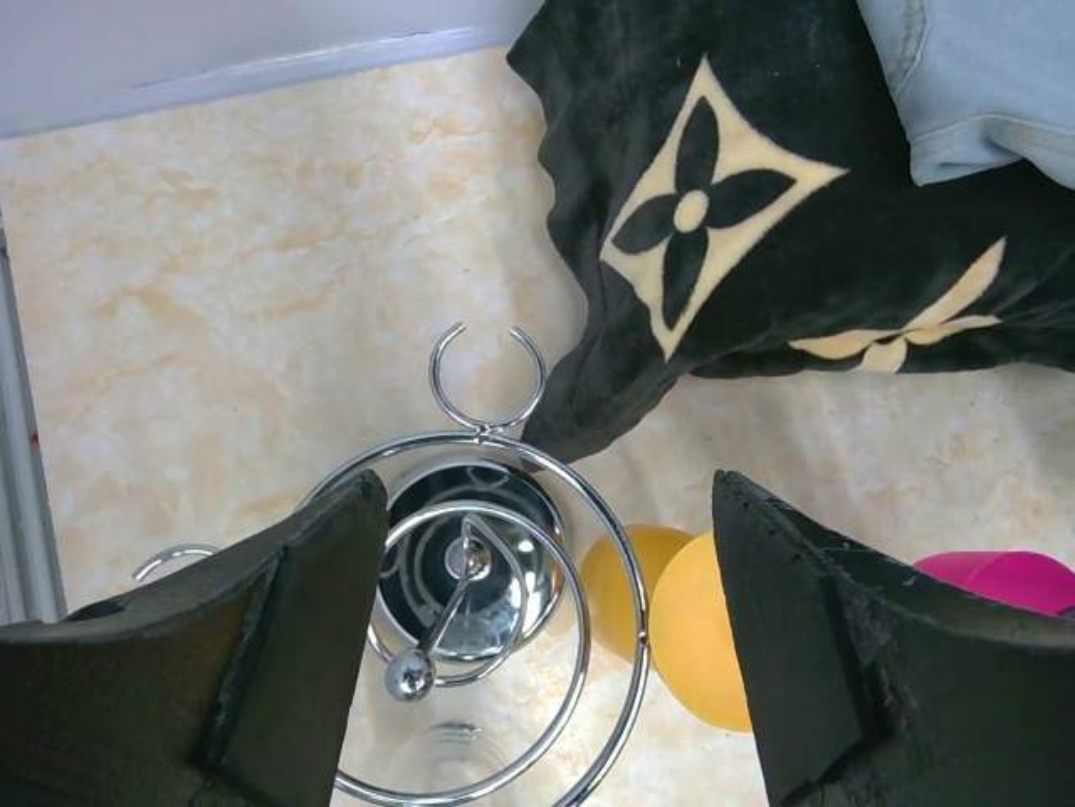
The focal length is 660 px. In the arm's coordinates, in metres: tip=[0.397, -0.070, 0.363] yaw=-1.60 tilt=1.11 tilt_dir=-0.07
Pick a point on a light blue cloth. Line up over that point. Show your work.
Light blue cloth: at (980, 71)
Going straight down, the gripper lands at: (522, 538)
Error right in the image ≈ 0.217 m
Error up in the image ≈ 0.217 m
Image right, in the arm's axes = (cos(yaw), sin(yaw)) = (cos(-1.60), sin(-1.60)) = (-0.029, -1.000)
Image up, in the arm's axes = (-sin(yaw), cos(yaw)) = (1.000, -0.029)
Move = error right * image right + error up * image up = 0.217 * (-0.029, -1.000) + 0.217 * (1.000, -0.029) = (0.211, -0.223) m
Goal = tip + move = (0.397, -0.070) + (0.211, -0.223) = (0.608, -0.293) m
Distance to move = sqrt(0.211^2 + (-0.223)^2) = 0.307 m
Lined up before moving (within 0.02 m)? 0.307 >= 0.02, so no
